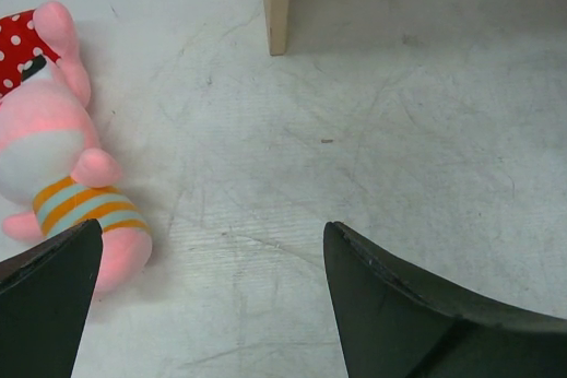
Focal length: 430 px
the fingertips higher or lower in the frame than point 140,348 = higher
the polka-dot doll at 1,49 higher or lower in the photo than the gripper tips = higher
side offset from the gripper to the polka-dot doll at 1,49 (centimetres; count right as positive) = -19
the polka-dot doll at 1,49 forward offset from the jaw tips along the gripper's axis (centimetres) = 23
